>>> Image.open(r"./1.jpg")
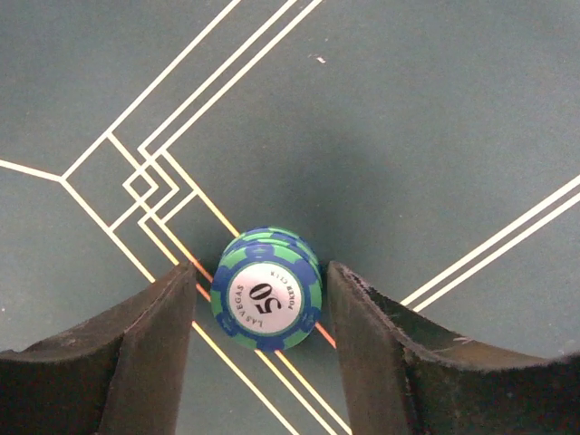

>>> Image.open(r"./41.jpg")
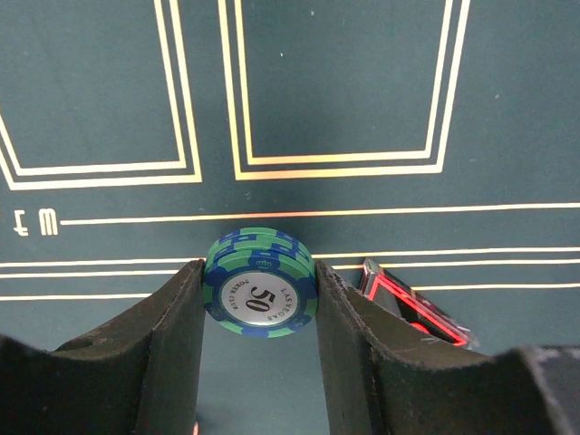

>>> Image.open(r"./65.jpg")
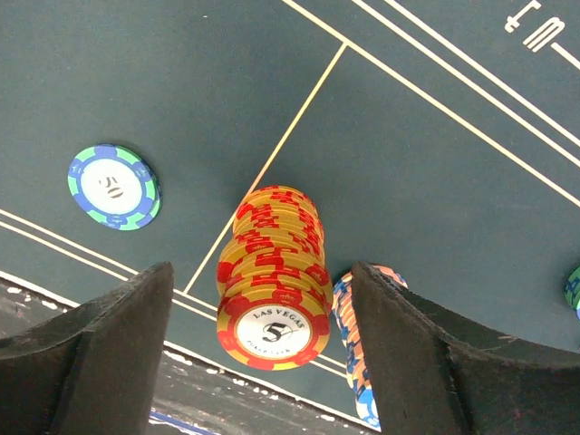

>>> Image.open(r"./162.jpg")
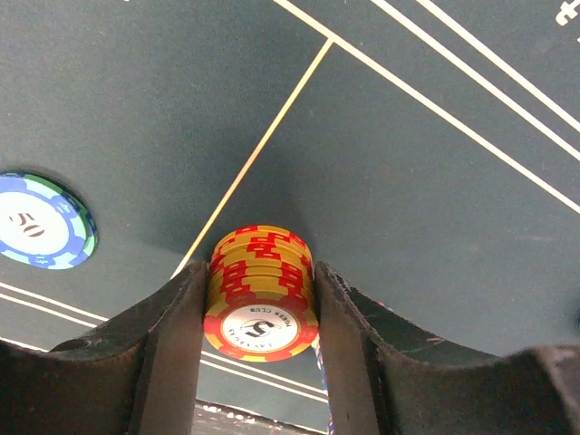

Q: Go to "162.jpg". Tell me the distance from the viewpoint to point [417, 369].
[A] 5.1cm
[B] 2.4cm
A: A
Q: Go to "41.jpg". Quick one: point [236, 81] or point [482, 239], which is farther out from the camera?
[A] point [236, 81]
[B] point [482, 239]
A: B
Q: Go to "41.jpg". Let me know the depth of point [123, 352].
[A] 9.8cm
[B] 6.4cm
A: B
